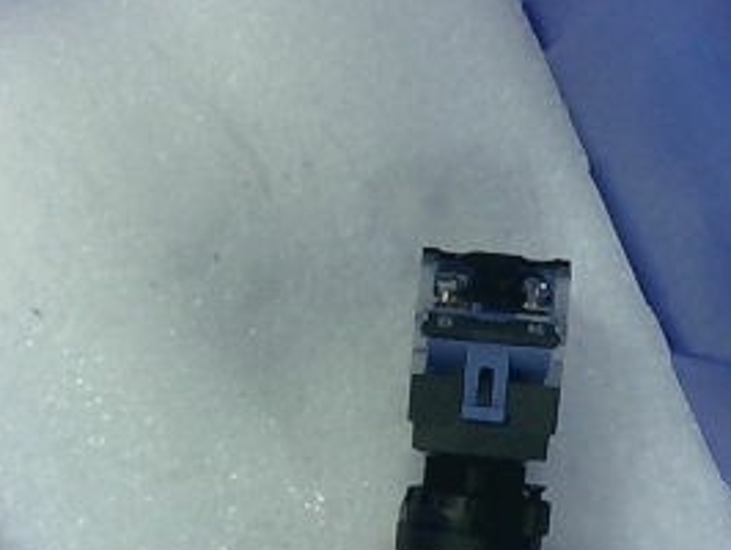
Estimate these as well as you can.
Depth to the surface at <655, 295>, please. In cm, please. 27.2 cm
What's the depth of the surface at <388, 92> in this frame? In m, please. 0.278 m
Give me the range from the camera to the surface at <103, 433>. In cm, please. 27.5 cm
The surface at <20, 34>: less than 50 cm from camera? yes
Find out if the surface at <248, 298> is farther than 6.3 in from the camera yes
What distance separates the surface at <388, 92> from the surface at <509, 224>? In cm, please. 3.8 cm
